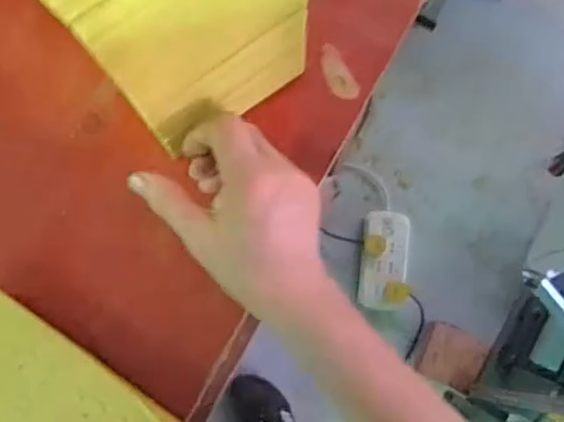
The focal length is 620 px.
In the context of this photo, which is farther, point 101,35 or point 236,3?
point 236,3

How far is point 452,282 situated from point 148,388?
1.035 m

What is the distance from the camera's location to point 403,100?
1.375 meters

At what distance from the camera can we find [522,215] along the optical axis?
1.257 meters

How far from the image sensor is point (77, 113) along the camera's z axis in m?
0.465

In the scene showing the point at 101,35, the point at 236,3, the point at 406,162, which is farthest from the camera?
the point at 406,162

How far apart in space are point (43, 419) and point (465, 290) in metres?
1.086

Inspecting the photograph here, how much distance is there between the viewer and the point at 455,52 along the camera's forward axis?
1.309m

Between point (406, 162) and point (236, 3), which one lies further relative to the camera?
point (406, 162)

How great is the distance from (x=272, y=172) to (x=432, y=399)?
17.7 centimetres

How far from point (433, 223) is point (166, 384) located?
3.398 feet

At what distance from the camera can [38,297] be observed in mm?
445

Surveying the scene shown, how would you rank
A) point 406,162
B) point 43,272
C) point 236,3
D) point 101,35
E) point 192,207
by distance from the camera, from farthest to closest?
point 406,162 → point 43,272 → point 192,207 → point 236,3 → point 101,35

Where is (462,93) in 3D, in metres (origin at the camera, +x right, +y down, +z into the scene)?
(0.385, -0.250, 1.315)

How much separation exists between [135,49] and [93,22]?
0.034 meters

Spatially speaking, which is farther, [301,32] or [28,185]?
[28,185]

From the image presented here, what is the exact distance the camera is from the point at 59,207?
45.7cm

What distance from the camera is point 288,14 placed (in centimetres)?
36.4

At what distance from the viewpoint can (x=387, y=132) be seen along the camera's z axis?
1.396m

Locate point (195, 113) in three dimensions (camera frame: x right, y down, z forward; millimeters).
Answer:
(-54, -62, 402)

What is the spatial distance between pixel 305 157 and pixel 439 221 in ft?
3.201

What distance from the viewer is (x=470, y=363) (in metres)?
1.128

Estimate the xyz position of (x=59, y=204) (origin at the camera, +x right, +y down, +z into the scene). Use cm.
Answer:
(-15.9, -0.4, 45.8)
